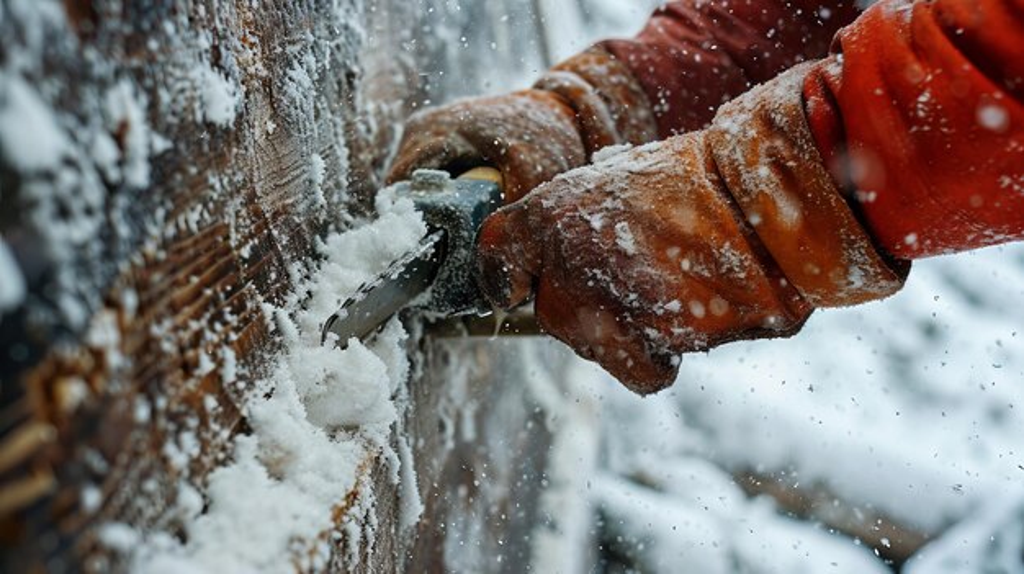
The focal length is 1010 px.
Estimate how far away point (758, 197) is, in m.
0.571
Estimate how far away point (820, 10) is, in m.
0.847
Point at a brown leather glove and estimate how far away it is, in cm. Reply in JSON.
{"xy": [687, 244], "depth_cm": 58.7}
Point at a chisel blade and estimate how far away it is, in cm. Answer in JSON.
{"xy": [386, 293], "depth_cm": 58.8}
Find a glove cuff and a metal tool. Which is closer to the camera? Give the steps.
Glove cuff: at (797, 198), depth: about 56.9 cm
Metal tool: at (431, 260), depth: about 64.5 cm
Depths: 56.9 < 64.5
Closer to the camera: glove cuff
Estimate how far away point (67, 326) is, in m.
0.346
